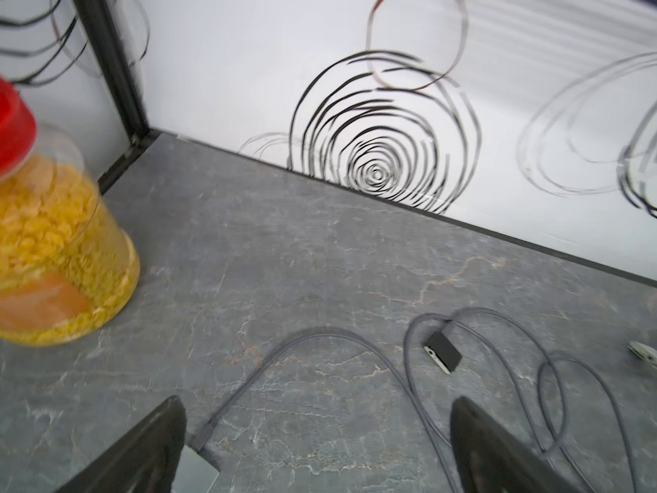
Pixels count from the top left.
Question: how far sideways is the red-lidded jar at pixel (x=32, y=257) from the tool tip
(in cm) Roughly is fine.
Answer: left by 21

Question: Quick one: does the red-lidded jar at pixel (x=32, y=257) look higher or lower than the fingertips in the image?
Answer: higher

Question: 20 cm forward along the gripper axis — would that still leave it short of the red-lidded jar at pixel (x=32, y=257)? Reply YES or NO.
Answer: NO

